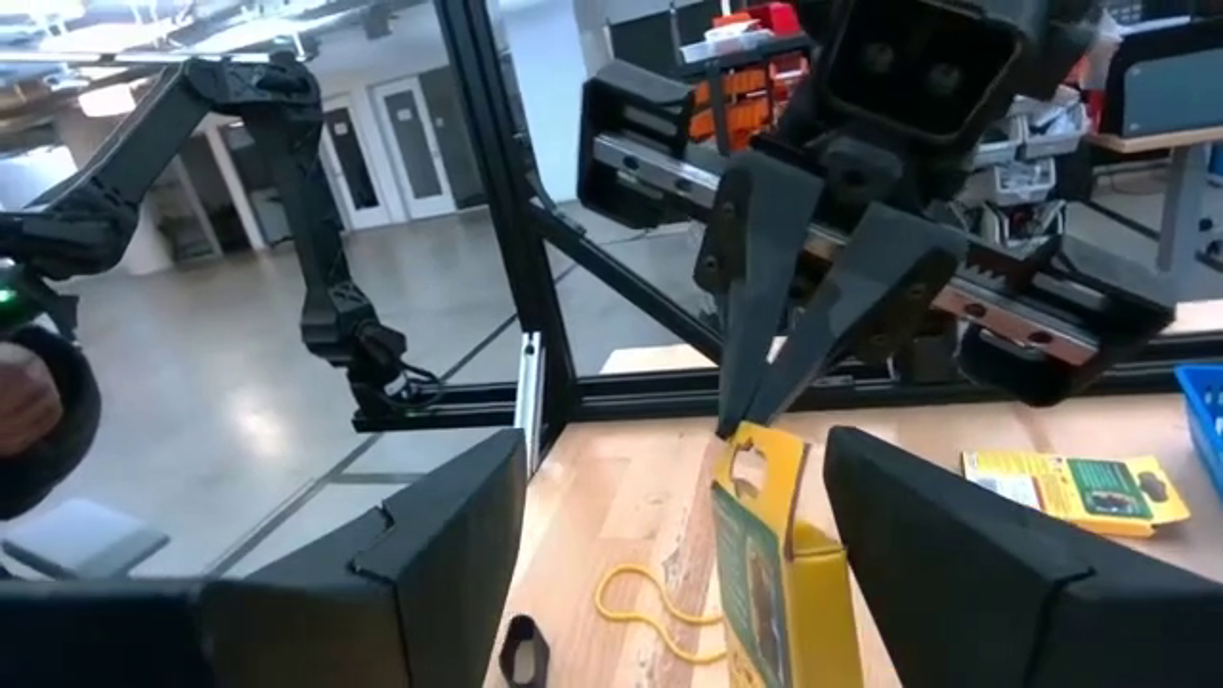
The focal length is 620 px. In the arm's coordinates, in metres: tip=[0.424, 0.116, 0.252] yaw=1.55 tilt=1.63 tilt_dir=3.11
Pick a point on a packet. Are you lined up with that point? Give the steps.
Packet: pixel (765, 562)
Spot straight below the gripper: below the image
Error right in the image ≈ 0.012 m
Error up in the image ≈ -0.006 m, ignoring height (the point only appears above the landing spot because of the viewpoint)
Image right, in the arm's axes = (cos(yaw), sin(yaw)) = (cos(1.55), sin(1.55)) = (0.021, 1.000)
Image up, in the arm's axes = (-sin(yaw), cos(yaw)) = (-1.000, 0.021)
Move = error right × image right + error up × image up = 0.012 × (0.021, 1.000) + (-0.006) × (-1.000, 0.021) = (0.006, 0.012) m
New position = tip + move = (0.424, 0.116) + (0.006, 0.012) = (0.430, 0.128) m
Distance to move = √(0.006² + 0.012²) = 0.013 m
Lined up (within 0.02 m)? 0.013 < 0.02, so yes
